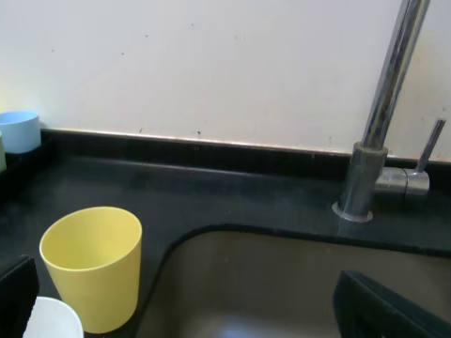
**Question:** From the camera's view, which way should the faucet @ x=371, y=178 be slid if it is meant to get closer to the yellow cup @ x=89, y=247 sideways: right or left?
1: right
2: left
**Answer:** 2

**Question:** If the photo were rotated 180 degrees, which side of the faucet @ x=371, y=178 would the yellow cup @ x=89, y=247 be on, left or right?
1: left
2: right
**Answer:** 2

**Question:** Ranking the objects by how close they appear to the image's bottom edge, closest first, does the faucet @ x=371, y=178 rank above the yellow cup @ x=89, y=247?
1: yes
2: no
**Answer:** 2

